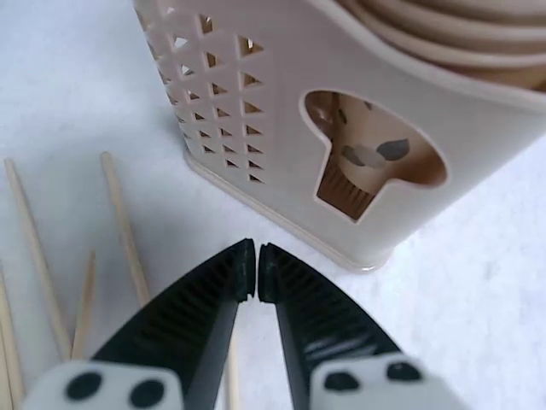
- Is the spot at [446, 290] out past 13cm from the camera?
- yep
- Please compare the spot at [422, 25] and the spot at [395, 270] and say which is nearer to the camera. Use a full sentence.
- Of the spot at [422, 25] and the spot at [395, 270], the camera is closer to the spot at [422, 25].
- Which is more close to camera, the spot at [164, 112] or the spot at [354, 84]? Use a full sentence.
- For the spot at [164, 112] versus the spot at [354, 84], closer to the camera is the spot at [354, 84].
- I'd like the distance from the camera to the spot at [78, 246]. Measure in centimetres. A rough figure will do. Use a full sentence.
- In camera coordinates, the spot at [78, 246] has a depth of 22cm.
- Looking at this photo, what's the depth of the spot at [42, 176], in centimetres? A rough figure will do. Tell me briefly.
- The camera is separated from the spot at [42, 176] by 24cm.
